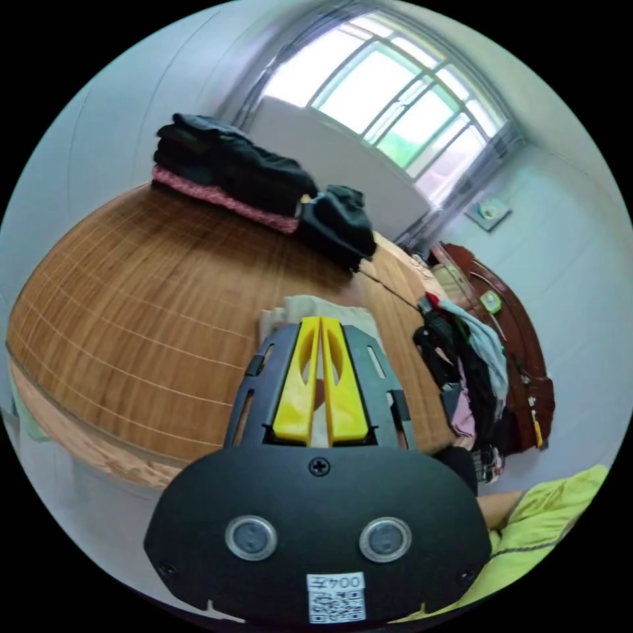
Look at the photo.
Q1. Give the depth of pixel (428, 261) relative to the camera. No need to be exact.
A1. 2473 mm.

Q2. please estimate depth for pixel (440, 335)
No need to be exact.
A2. 1001 mm.

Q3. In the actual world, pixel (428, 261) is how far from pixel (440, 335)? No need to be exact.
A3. 2028 mm.

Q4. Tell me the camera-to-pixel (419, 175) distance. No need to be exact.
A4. 2063 mm.

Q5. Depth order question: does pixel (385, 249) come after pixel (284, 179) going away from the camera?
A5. Yes.

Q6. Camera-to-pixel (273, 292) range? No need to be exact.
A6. 545 mm.

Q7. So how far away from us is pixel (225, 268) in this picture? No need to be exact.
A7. 487 mm.

